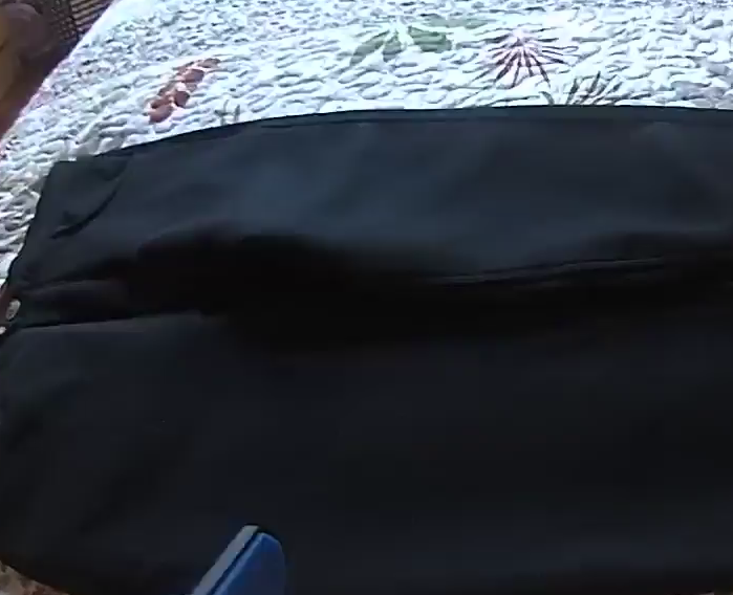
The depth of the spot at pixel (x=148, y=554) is 287 mm.
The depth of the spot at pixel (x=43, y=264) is 432 mm.
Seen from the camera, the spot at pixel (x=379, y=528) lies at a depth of 268 mm.
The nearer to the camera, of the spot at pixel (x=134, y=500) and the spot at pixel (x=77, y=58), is the spot at pixel (x=134, y=500).
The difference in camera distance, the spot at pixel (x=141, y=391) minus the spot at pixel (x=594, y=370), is 53 mm.
